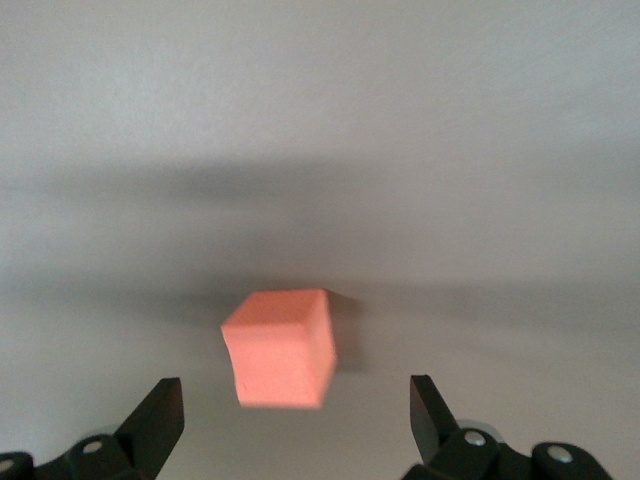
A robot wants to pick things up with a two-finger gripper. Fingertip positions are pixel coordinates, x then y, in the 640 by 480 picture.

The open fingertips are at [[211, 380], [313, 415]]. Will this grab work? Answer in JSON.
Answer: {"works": false, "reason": "slips"}

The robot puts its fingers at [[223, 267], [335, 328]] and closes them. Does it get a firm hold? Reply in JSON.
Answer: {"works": false, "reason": "slips"}

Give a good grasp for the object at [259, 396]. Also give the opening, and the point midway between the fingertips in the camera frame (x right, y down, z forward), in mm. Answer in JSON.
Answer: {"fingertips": [[230, 313], [340, 370]], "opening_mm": 90, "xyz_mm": [-28, 73, 281]}

